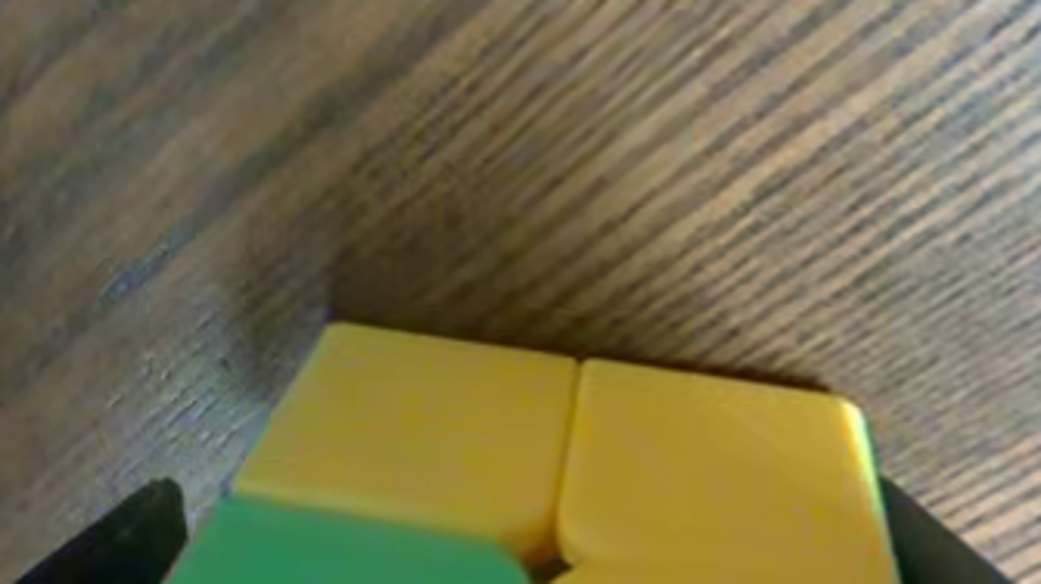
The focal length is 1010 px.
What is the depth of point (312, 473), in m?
0.07
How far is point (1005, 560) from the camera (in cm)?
9.6
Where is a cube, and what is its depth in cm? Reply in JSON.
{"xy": [414, 436], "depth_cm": 7.9}
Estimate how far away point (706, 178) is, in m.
0.09
